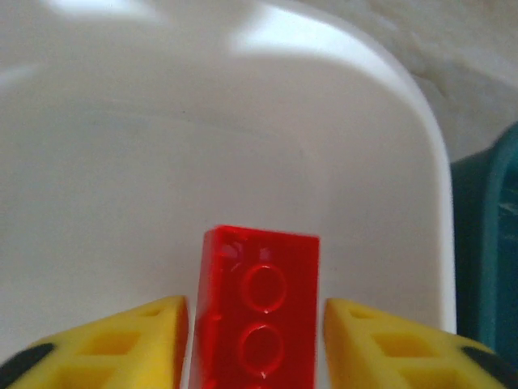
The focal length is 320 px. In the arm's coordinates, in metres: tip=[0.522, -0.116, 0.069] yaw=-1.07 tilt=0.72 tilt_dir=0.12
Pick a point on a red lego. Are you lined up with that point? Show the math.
Red lego: at (259, 300)
Spot straight below the gripper: (256, 313)
Gap right in the picture ≈ -0.005 m
Gap up in the picture ≈ 0.006 m
Picture right, in the arm's axes = (cos(yaw), sin(yaw)) = (cos(-1.07), sin(-1.07)) = (0.480, -0.877)
Picture up, in the arm's axes = (-sin(yaw), cos(yaw)) = (0.877, 0.480)
Move = gap right × picture right + gap up × picture up = -0.005 × (0.480, -0.877) + 0.006 × (0.877, 0.480) = (0.003, 0.007) m
Goal = tip + move = (0.522, -0.116) + (0.003, 0.007) = (0.525, -0.109) m
Length of the move = √(0.003² + 0.007²) = 0.008 m
Lined up (within 0.02 m)? 0.008 < 0.02, so yes
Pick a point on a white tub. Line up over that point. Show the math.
White tub: at (244, 138)
Spot straight below the gripper: (256, 313)
Gap right in the picture ≈ 0.007 m (as if seen from straight overhead; perspective puts the point's pixel left of the landing spot)
Gap up in the picture ≈ 0.071 m
Picture right, in the arm's axes = (cos(yaw), sin(yaw)) = (cos(-1.07), sin(-1.07)) = (0.480, -0.877)
Picture up, in the arm's axes = (-sin(yaw), cos(yaw)) = (0.877, 0.480)
Move = gap right × picture right + gap up × picture up = 0.007 × (0.480, -0.877) + 0.071 × (0.877, 0.480) = (0.066, 0.028) m
Goal = tip + move = (0.522, -0.116) + (0.066, 0.028) = (0.588, -0.088) m
Length of the move = √(0.066² + 0.028²) = 0.072 m
Lined up before the move (within 0.02 m)? 0.072 ≥ 0.02, so no
